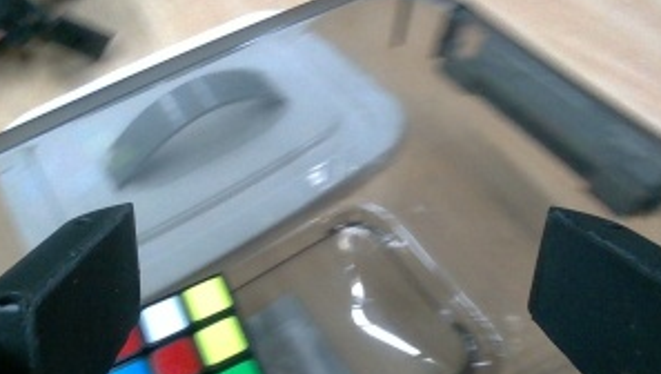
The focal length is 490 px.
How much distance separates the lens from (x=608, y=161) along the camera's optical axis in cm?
16.8

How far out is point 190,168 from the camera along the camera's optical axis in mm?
300

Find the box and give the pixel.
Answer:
(152, 76)

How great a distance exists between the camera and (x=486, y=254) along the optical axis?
0.904 ft

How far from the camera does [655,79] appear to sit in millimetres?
366

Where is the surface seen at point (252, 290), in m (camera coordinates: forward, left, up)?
(0.254, 0.042, -0.055)

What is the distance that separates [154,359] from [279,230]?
0.102 meters

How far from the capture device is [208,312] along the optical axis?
0.710ft

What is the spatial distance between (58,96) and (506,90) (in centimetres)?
29.8

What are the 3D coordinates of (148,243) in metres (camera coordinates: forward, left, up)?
(0.268, 0.105, -0.032)

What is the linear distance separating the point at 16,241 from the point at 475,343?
0.258m

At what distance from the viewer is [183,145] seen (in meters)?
0.311

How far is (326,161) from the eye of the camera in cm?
30.8

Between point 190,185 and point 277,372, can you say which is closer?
point 277,372

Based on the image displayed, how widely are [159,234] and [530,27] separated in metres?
0.320

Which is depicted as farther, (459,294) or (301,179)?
(301,179)

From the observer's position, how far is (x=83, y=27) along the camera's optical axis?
0.333 meters

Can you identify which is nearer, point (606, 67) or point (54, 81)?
point (54, 81)

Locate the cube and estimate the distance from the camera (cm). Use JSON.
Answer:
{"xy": [183, 372], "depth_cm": 20.1}
